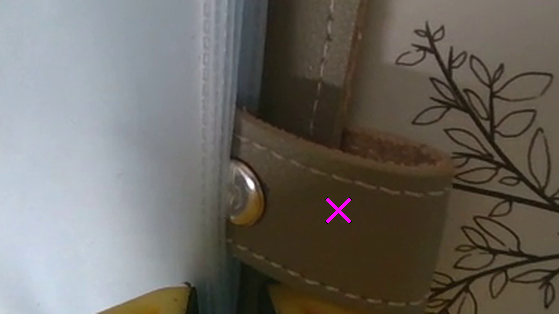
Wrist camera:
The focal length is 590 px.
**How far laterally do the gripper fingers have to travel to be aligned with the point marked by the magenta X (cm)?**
right 1.3 centimeters

